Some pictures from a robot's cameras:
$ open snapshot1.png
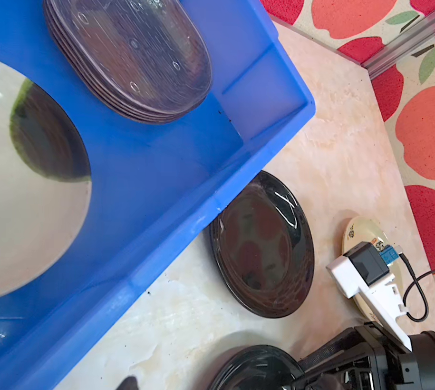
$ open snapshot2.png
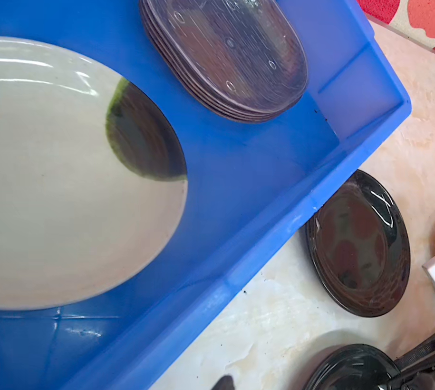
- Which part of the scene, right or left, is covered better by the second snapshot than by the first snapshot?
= left
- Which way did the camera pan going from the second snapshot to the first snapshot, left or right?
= right
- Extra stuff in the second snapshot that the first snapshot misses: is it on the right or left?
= left
